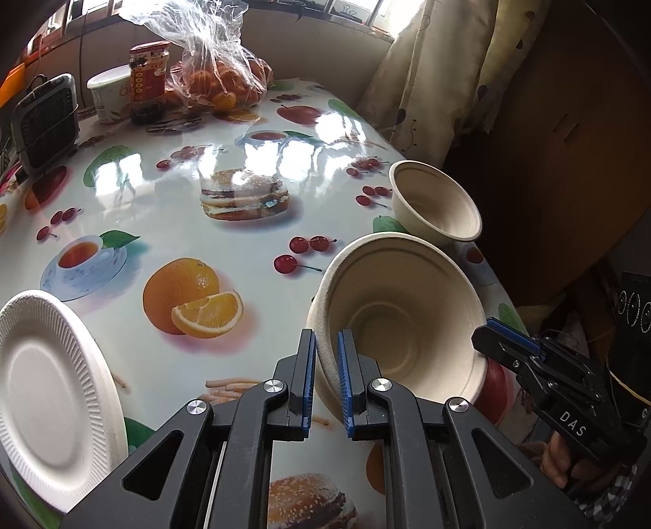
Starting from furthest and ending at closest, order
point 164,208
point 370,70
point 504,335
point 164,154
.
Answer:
1. point 370,70
2. point 164,154
3. point 164,208
4. point 504,335

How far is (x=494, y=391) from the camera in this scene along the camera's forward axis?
0.205 m

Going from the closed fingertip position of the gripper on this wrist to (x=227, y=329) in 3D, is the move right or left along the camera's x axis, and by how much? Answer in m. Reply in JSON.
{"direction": "left", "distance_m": 0.069}

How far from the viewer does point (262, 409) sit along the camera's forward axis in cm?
6.8

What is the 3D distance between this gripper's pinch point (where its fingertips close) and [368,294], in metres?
0.060

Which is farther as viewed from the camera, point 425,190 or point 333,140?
point 333,140

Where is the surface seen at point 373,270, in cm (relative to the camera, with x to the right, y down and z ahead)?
(3.4, -0.2, 17.0)

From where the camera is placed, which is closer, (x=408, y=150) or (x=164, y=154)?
(x=164, y=154)

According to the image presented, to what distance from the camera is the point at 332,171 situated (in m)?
0.309

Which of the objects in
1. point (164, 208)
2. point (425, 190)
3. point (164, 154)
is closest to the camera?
point (164, 208)

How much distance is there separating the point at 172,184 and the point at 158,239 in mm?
74

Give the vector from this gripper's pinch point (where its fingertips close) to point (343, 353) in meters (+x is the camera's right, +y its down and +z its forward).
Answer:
(0.008, -0.002, -0.031)

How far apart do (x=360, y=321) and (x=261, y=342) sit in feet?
0.239

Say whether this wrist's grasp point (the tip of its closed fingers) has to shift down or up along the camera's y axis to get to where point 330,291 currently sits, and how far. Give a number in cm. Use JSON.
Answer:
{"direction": "up", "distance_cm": 2.5}

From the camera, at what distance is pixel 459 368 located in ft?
0.501

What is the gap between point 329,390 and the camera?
115mm

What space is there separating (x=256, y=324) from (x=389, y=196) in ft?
0.785

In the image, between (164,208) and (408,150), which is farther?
(408,150)

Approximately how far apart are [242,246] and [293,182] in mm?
111

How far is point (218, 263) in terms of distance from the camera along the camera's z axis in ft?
0.634

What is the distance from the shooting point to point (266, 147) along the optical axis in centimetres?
30.0

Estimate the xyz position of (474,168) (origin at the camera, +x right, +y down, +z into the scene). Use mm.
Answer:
(595, -414, 794)

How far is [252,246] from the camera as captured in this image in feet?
0.694

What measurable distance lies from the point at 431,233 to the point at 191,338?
0.779 feet

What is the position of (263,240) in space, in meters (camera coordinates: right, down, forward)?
(-0.054, -0.030, 0.219)

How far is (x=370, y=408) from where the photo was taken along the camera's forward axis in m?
0.073

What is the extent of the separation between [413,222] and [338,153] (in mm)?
172
